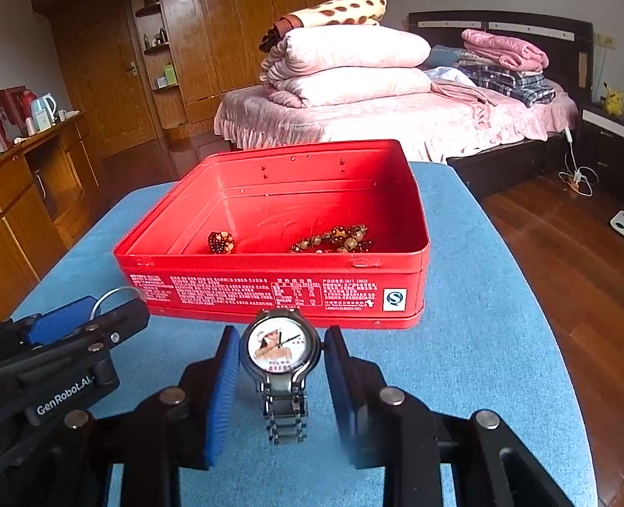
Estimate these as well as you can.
The distance from the camera to the bed at pixel (x=387, y=117) comes out to 102.6 centimeters.
distance from the open tin at pixel (x=229, y=291) to the bed at pixel (x=387, y=117) is roughly 98.8 centimeters
Comparing the wristwatch at pixel (x=280, y=347) with the open tin at pixel (x=229, y=291), the object at greater depth is the open tin.
